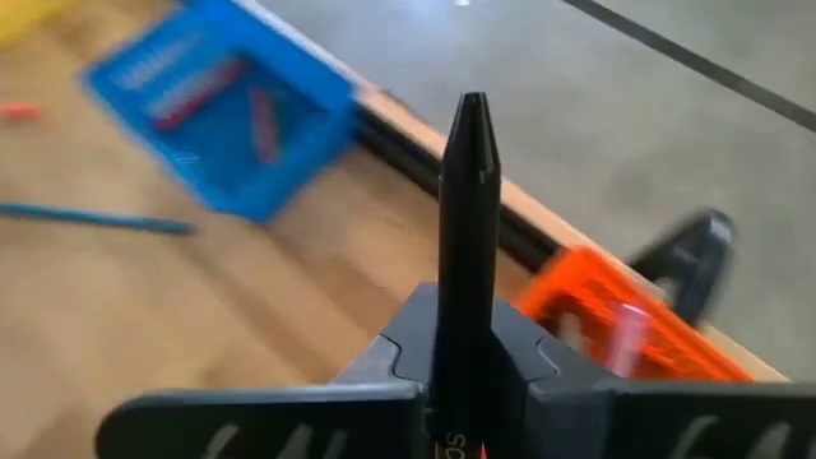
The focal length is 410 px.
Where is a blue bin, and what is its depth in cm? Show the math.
Position in the image: (211, 38)
Opposite edges: (160, 24), (309, 176)
Apparent size = √((309 - 160)² + (176 - 24)²) = 213 px
True size ≈ 14.8 cm
Distance = focal length × true size / apparent size = 410 × 14.8 / 213 = 28.5 cm
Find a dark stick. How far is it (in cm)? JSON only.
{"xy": [472, 174], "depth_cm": 6.4}
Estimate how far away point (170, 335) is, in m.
0.25
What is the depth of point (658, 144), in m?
0.97
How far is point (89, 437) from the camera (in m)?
0.23
